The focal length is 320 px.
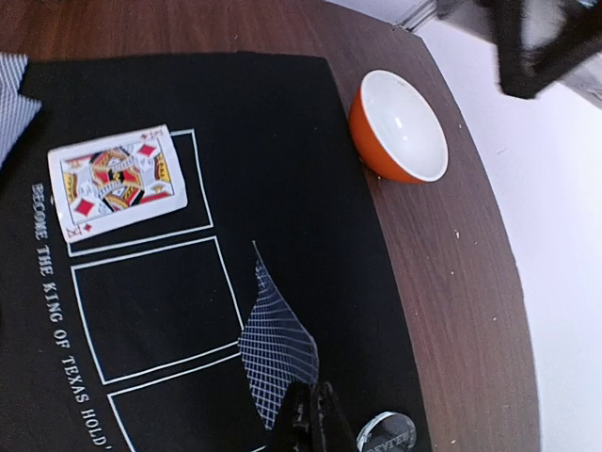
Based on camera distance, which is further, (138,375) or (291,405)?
(138,375)

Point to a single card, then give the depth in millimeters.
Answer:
[118,183], 173 millimeters

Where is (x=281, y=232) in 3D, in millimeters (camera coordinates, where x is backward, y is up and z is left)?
(-230, -6, 17)

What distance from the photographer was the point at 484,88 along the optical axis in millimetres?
461

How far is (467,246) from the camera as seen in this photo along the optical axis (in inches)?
14.92

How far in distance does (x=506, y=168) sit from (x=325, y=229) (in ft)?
1.30

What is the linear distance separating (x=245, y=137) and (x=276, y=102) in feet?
0.16

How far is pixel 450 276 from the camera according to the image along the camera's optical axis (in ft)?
1.11

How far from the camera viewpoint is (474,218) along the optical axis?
16.08 inches

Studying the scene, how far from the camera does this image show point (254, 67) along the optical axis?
0.25 metres

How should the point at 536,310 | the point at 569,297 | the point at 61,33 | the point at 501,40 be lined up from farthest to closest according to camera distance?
1. the point at 536,310
2. the point at 569,297
3. the point at 61,33
4. the point at 501,40

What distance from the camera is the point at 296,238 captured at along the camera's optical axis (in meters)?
0.23

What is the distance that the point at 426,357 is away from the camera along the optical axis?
0.938ft

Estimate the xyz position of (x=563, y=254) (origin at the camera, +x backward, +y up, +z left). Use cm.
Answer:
(-39.9, -4.9, -41.7)

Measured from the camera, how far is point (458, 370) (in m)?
0.31

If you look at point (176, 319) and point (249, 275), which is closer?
point (176, 319)

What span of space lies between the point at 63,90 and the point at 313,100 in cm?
20.8

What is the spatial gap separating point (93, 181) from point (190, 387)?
0.14m
